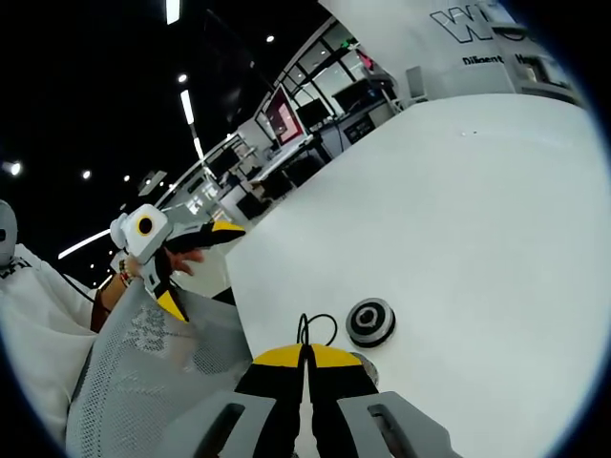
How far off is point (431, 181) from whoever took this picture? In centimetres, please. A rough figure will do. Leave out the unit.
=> 26
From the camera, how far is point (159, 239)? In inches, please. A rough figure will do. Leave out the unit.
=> 9
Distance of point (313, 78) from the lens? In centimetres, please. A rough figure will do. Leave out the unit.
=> 303
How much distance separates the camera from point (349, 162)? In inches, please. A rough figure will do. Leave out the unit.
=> 22
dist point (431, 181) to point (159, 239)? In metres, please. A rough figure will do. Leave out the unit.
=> 0.42
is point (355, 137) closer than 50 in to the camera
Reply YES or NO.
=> NO
